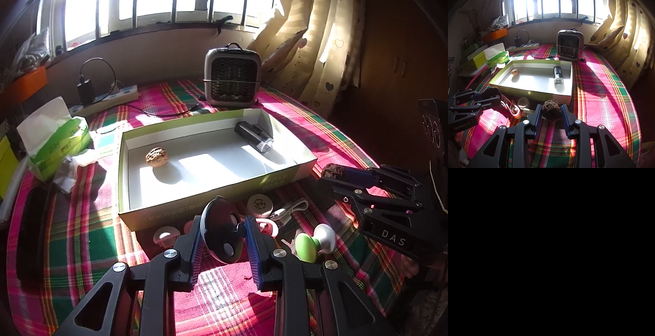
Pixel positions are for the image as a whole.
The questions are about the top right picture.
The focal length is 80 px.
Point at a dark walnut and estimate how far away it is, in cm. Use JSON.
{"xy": [551, 111], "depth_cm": 10.1}
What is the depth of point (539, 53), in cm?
40.9
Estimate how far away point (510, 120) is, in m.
0.153
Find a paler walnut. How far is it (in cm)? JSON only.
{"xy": [515, 71], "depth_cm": 25.0}
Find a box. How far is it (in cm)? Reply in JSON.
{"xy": [562, 96], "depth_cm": 15.8}
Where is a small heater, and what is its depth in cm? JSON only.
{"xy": [569, 45], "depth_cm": 28.1}
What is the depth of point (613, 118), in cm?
13.7
